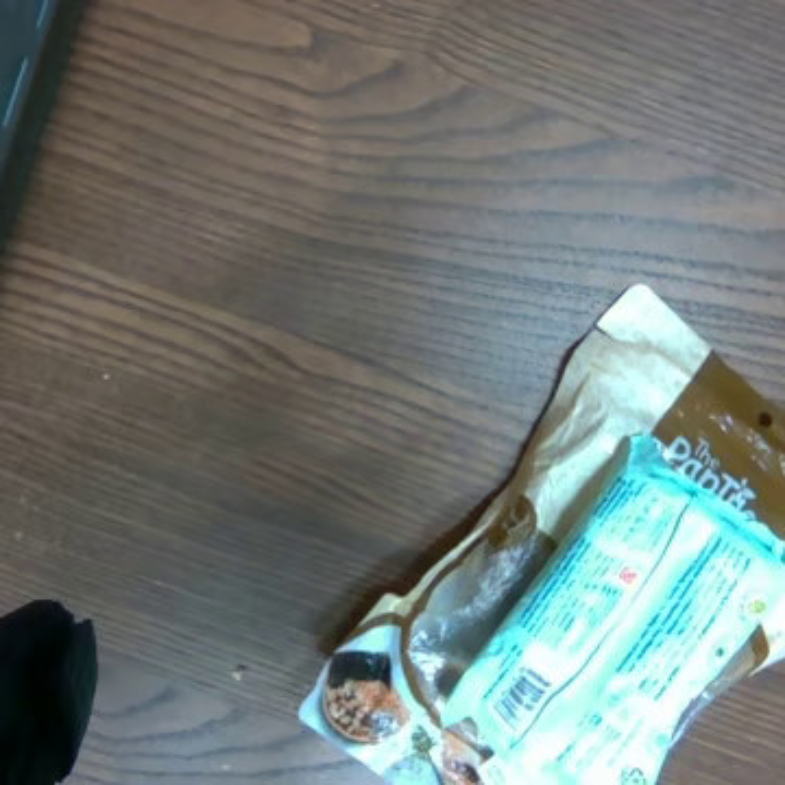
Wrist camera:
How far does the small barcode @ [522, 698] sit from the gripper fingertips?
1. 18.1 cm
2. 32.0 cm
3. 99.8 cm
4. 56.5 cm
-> 1
